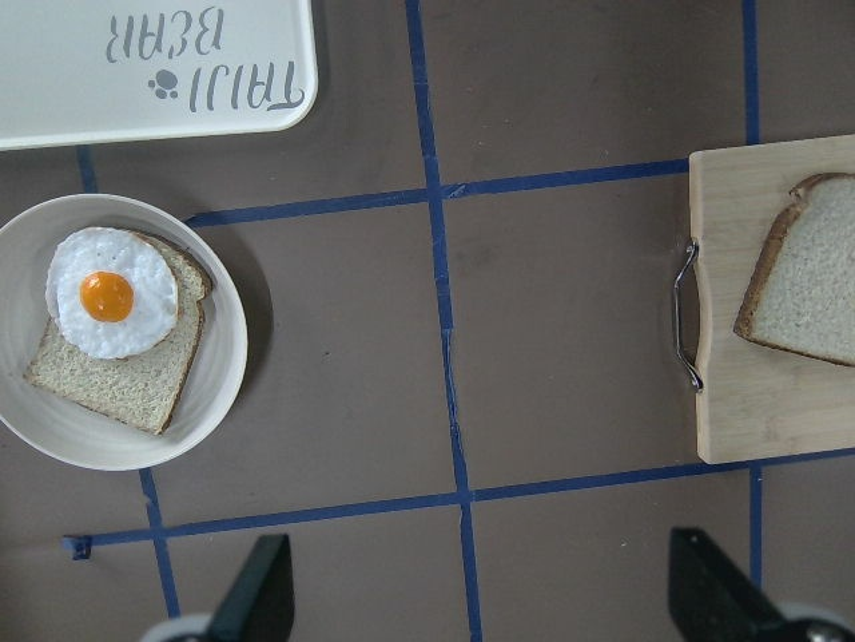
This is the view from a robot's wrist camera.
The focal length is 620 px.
From the camera's perspective, does the fried egg sit right or left of the hand? Answer: left
which direction does the bread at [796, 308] need to be dragged to reach the plate at [58, 427], right or left? Answer: left
Up or down in the image: which way must the bread move to reach the plate at [58, 427]? Answer: down
with the fried egg as reference, is the plate at [58, 427] up or down in the image Answer: down
